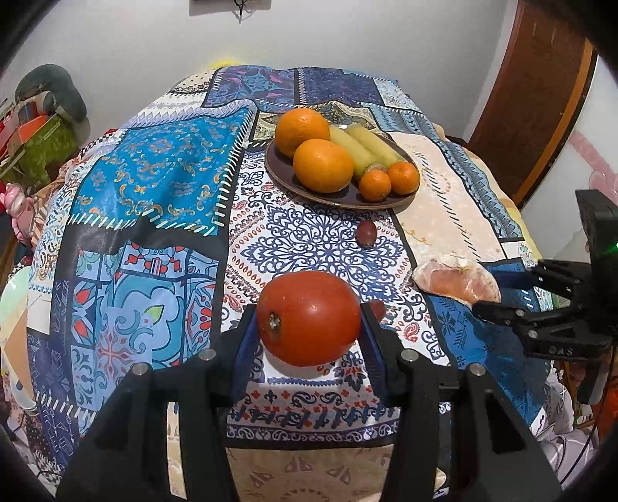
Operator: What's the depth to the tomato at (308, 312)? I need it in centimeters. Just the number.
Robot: 9.5
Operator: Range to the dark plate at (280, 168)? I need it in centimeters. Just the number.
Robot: 26.4
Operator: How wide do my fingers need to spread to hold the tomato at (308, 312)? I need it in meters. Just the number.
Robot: 0.047
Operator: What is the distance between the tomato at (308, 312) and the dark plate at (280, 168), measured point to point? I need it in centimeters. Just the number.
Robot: 21.0
